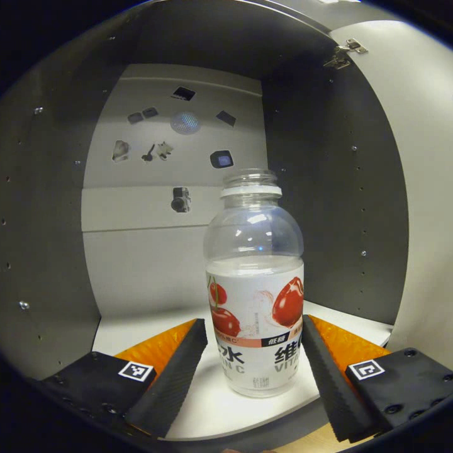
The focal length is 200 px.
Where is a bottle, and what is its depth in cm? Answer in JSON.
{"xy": [256, 296], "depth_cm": 10.1}
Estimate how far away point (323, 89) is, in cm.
25.1
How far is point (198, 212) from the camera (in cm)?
33.8
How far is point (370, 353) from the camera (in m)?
0.075
